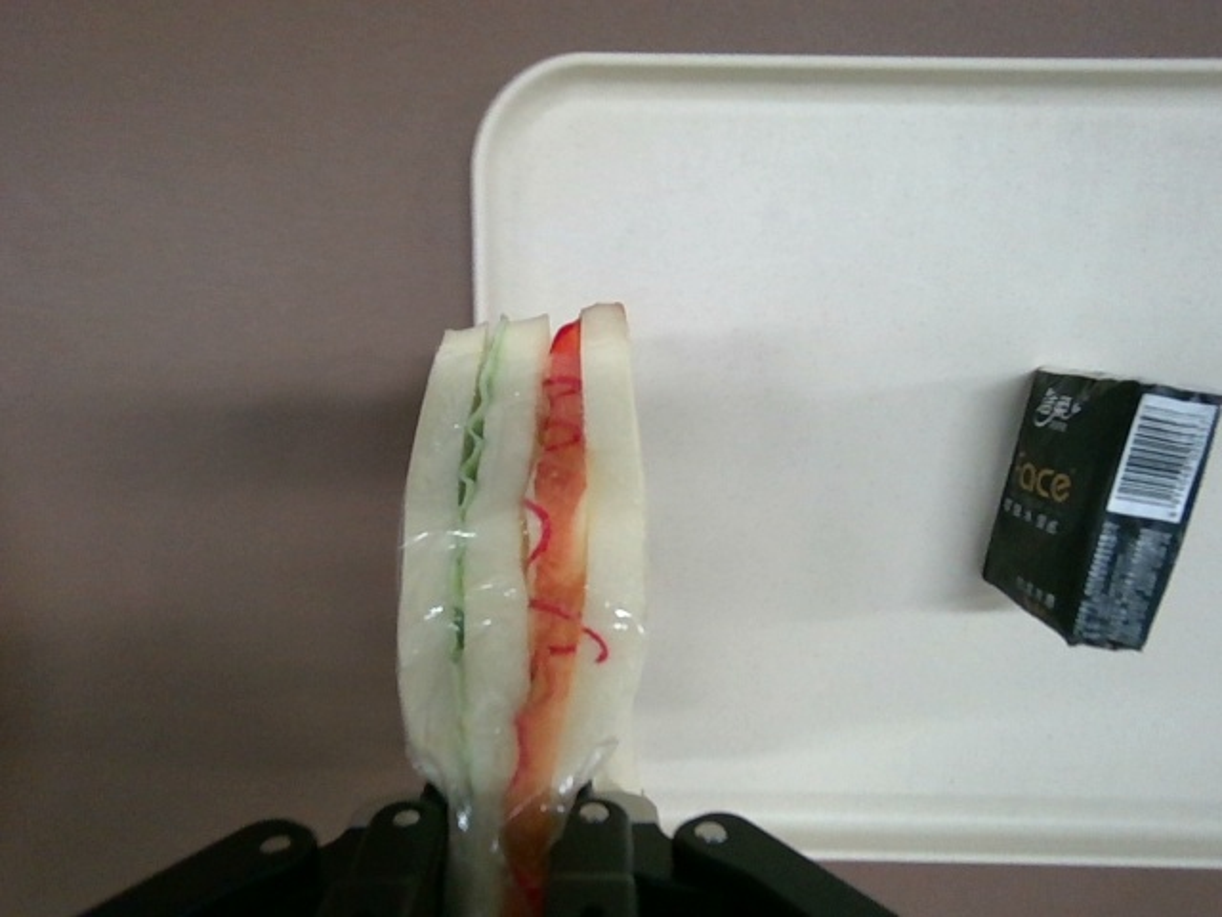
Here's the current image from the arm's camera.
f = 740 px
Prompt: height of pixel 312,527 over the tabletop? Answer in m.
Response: Around 0.000 metres.

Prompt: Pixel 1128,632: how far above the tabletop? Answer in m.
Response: Around 0.048 metres.

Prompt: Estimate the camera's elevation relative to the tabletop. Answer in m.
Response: Around 0.254 metres.

